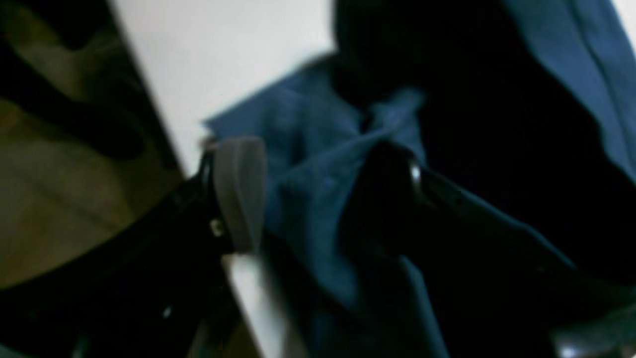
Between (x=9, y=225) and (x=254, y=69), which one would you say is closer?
(x=254, y=69)

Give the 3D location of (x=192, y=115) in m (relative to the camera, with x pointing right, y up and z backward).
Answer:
(-0.074, 0.037, -0.158)

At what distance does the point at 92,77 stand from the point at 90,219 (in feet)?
1.67

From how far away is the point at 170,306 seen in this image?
6.8cm

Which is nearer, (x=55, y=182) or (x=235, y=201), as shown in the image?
(x=235, y=201)

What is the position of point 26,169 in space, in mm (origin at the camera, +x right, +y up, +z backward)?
(-1034, 36, -946)

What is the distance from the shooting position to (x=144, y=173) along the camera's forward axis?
3.142ft

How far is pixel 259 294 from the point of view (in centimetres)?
15.0

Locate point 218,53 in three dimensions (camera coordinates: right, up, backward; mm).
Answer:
(-60, 75, -162)

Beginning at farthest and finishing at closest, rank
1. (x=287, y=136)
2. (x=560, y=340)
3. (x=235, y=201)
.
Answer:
(x=287, y=136), (x=235, y=201), (x=560, y=340)

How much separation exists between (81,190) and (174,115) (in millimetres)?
1087

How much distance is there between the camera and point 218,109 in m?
0.16

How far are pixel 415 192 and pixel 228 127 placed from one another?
0.10 meters

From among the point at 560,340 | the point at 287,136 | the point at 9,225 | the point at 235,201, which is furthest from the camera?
the point at 9,225

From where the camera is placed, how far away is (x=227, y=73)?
161mm

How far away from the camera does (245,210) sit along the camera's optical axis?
0.286 feet

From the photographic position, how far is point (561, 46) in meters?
0.13

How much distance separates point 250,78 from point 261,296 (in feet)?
0.41

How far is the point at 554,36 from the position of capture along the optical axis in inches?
5.10

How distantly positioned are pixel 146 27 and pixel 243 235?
6.06 inches

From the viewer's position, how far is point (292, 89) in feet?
0.45

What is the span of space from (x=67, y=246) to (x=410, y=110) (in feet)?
4.06

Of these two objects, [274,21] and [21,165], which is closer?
[274,21]
